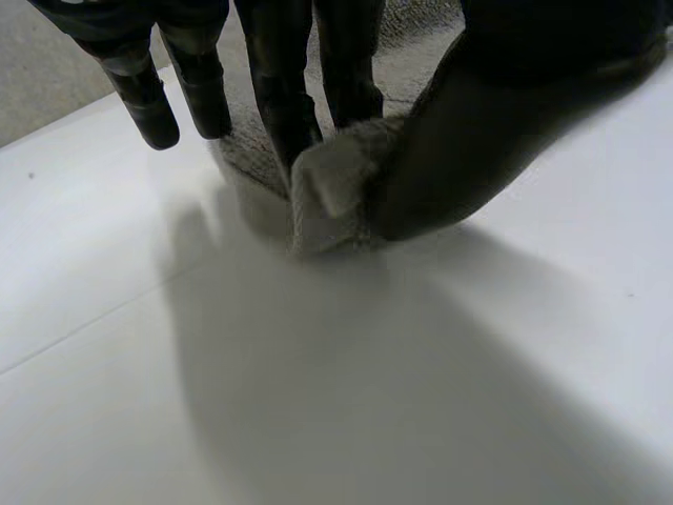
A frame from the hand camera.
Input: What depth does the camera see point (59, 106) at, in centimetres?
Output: 55.2 cm
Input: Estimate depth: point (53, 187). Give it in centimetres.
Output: 23.9 cm
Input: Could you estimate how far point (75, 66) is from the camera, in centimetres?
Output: 54.1 cm
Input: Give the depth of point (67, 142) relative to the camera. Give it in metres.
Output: 0.283 m
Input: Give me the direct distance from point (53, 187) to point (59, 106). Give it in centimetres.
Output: 41.0 cm
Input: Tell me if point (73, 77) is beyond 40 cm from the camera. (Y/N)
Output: Y
